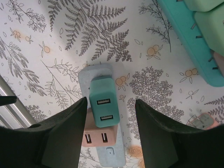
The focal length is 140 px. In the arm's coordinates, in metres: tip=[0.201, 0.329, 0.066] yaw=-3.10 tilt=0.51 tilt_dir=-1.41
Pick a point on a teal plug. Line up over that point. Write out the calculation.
Teal plug: at (103, 107)
Where the gripper would land: (111, 101)
Offset right in the image ~ -0.006 m
Offset up in the image ~ 0.003 m
Image right, in the arm's axes = (cos(yaw), sin(yaw)) = (cos(-3.10), sin(-3.10)) = (-0.999, -0.042)
Image up, in the arm's axes = (-sin(yaw), cos(yaw)) = (0.042, -0.999)
Move = offset right * image right + offset up * image up = -0.006 * (-0.999, -0.042) + 0.003 * (0.042, -0.999) = (0.006, -0.003) m
New position = tip + move = (0.201, 0.329) + (0.006, -0.003) = (0.207, 0.326) m
Length of the move = sqrt(0.006**2 + (-0.003)**2) = 0.007 m
Already lined up (within 0.02 m)? 0.007 < 0.02, so yes
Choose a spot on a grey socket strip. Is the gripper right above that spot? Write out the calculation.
Grey socket strip: at (96, 74)
Where the gripper would land: (111, 101)
Offset right in the image ~ -0.020 m
Offset up in the image ~ 0.021 m
Image right, in the arm's axes = (cos(yaw), sin(yaw)) = (cos(-3.10), sin(-3.10)) = (-0.999, -0.042)
Image up, in the arm's axes = (-sin(yaw), cos(yaw)) = (0.042, -0.999)
Move = offset right * image right + offset up * image up = -0.020 * (-0.999, -0.042) + 0.021 * (0.042, -0.999) = (0.021, -0.020) m
New position = tip + move = (0.201, 0.329) + (0.021, -0.020) = (0.222, 0.309) m
Length of the move = sqrt(0.021**2 + (-0.020)**2) = 0.029 m
Lined up (within 0.02 m)? 0.029 >= 0.02, so no
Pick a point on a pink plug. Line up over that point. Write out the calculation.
Pink plug: at (99, 134)
Where the gripper would land: (111, 101)
Offset right in the image ~ -0.011 m
Offset up in the image ~ -0.032 m
Image right, in the arm's axes = (cos(yaw), sin(yaw)) = (cos(-3.10), sin(-3.10)) = (-0.999, -0.042)
Image up, in the arm's axes = (-sin(yaw), cos(yaw)) = (0.042, -0.999)
Move = offset right * image right + offset up * image up = -0.011 * (-0.999, -0.042) + (-0.032) * (0.042, -0.999) = (0.010, 0.032) m
New position = tip + move = (0.201, 0.329) + (0.010, 0.032) = (0.211, 0.361) m
Length of the move = sqrt(0.010**2 + 0.032**2) = 0.034 m
Already lined up (within 0.02 m)? 0.034 >= 0.02, so no
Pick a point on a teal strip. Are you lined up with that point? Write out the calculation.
Teal strip: at (185, 42)
Where the gripper would land: (111, 101)
Offset right in the image ~ 0.078 m
Offset up in the image ~ 0.060 m
Image right, in the arm's axes = (cos(yaw), sin(yaw)) = (cos(-3.10), sin(-3.10)) = (-0.999, -0.042)
Image up, in the arm's axes = (-sin(yaw), cos(yaw)) = (0.042, -0.999)
Move = offset right * image right + offset up * image up = 0.078 * (-0.999, -0.042) + 0.060 * (0.042, -0.999) = (-0.075, -0.063) m
New position = tip + move = (0.201, 0.329) + (-0.075, -0.063) = (0.126, 0.266) m
Length of the move = sqrt((-0.075)**2 + (-0.063)**2) = 0.098 m
Lined up (within 0.02 m)? 0.098 >= 0.02, so no
